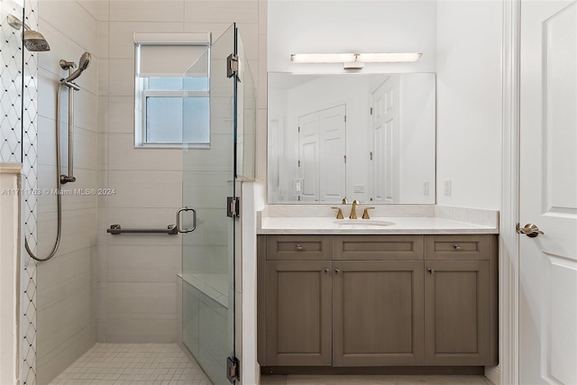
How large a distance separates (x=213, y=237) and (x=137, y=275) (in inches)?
43.1

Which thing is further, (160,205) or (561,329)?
(160,205)

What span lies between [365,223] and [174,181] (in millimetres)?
1367

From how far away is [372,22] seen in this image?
2.72 meters

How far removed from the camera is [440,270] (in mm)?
2061

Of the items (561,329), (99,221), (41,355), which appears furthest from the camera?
(99,221)

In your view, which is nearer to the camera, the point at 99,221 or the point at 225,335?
the point at 225,335

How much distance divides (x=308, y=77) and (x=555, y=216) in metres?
1.77

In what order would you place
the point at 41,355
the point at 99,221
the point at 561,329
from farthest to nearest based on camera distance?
the point at 99,221, the point at 41,355, the point at 561,329

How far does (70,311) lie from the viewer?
2.33 meters

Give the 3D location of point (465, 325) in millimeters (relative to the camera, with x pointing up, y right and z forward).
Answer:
(-728, 973, 2051)

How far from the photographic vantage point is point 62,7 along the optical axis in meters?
2.21

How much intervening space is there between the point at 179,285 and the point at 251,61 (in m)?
1.64

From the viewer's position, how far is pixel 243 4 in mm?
2672

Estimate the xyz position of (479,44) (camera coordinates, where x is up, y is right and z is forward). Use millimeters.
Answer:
(863, 1113, 2180)

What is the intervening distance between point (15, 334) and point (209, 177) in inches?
39.3

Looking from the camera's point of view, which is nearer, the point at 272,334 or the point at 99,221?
the point at 272,334

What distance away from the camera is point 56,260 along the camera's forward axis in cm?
216

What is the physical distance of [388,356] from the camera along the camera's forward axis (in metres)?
2.07

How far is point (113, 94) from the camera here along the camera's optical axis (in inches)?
104

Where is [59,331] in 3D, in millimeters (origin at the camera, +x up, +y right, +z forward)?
(-819, -1348, 2203)

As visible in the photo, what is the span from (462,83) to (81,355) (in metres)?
3.02

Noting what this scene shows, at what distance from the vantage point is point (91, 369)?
227cm
